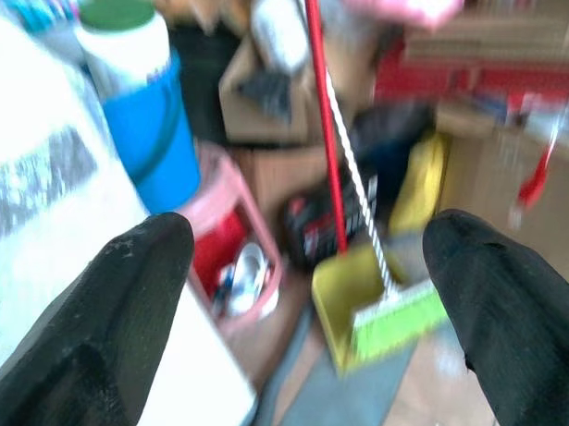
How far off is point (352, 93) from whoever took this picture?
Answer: 77.6 centimetres.
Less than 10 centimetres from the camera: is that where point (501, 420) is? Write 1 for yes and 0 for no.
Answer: 1
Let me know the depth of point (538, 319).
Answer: 6.2 centimetres.
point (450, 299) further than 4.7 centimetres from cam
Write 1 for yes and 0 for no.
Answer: 1
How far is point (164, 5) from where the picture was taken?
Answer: 77.8 centimetres.
